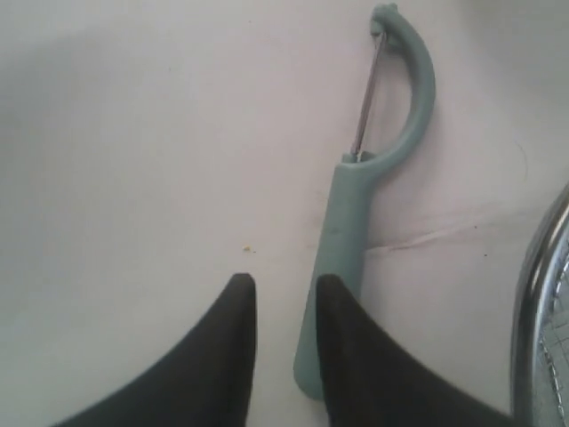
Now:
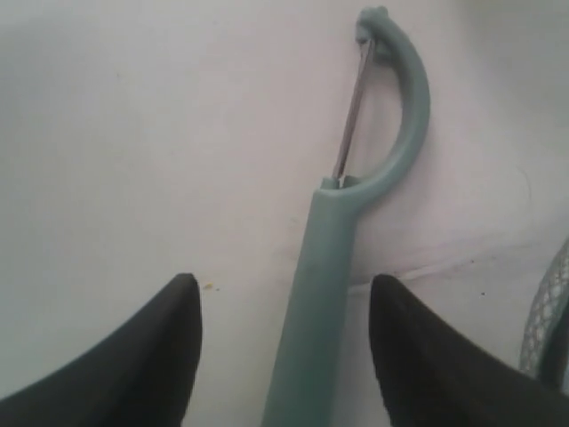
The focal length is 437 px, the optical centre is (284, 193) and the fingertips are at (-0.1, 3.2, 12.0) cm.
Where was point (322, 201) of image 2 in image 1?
[342, 174]
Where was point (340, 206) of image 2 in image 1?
[357, 178]
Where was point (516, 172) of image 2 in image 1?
[515, 148]
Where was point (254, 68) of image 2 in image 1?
[282, 60]
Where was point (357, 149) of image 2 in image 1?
[372, 128]
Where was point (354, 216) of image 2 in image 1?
[370, 187]
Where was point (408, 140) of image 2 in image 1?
[416, 120]
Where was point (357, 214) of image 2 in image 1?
[373, 185]
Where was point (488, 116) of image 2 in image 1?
[489, 98]
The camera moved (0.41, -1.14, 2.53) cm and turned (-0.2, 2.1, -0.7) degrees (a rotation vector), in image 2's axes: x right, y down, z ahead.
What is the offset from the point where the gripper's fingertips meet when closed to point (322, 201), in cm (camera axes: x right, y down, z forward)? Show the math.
Match in image 1: (342, 174)
Lens distortion: small
Corrected for the turn = (342, 174) rotated by (0.2, -2.1, 0.7) degrees = (326, 173)
Disparity in y = 173 − 201 = -28 px
Pixels from centre = 173 − 193 = -20 px
Depth = (focal length × move down − pixels from centre × move ahead) / disparity = (437 × (-1.14) − (-20) × 2.53) / (-28) = (-498.18 − (-50.6)) / (-28) = -447.58 / (-28) = 16.0 cm
Right of the camera = (x − centre x) × depth / focal length = (322 − 284) × 16.0 / 437 = 1.4 cm
Down from the camera = (y − centre y) × depth / focal length = (201 − 193) × 16.0 / 437 = 0.3 cm
From the fingertips = (right, down, depth) − fingertips = (1.4, 0.3, 16.0) − (-0.1, 3.2, 12.0) = (1.5, -2.9, 4.0) cm
Between the fingers? no
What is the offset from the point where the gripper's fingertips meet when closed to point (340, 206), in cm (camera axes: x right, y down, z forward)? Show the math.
Match in image 1: (357, 178)
Lens distortion: small
Corrected for the turn = (357, 178) rotated by (0.2, -2.1, 0.7) degrees = (341, 177)
Disparity in y = 177 − 206 = -29 px
Pixels from centre = 177 − 193 = -16 px
Depth = (focal length × move down − pixels from centre × move ahead) / disparity = (437 × (-1.14) − (-16) × 2.53) / (-29) = (-498.18 − (-40.48)) / (-29) = -457.7 / (-29) = 15.8 cm
Right of the camera = (x − centre x) × depth / focal length = (340 − 284) × 15.8 / 437 = 2.0 cm
Down from the camera = (y − centre y) × depth / focal length = (206 − 193) × 15.8 / 437 = 0.5 cm
From the fingertips = (right, down, depth) − fingertips = (2.0, 0.5, 15.8) − (-0.1, 3.2, 12.0) = (2.1, -2.7, 3.8) cm
Between the fingers? no
